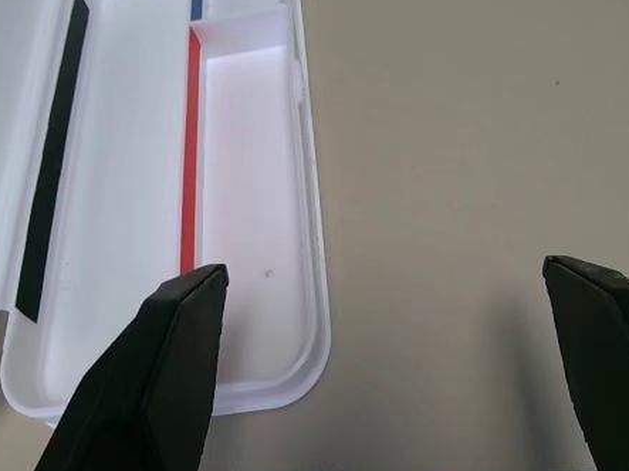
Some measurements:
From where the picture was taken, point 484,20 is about 0.202 meters away.
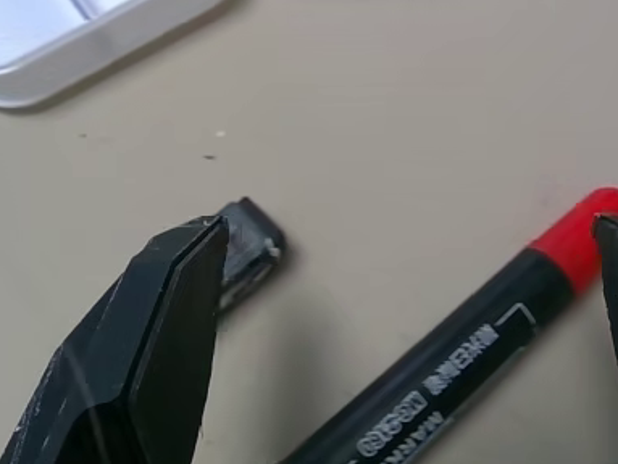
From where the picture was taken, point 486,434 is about 0.152 meters away.
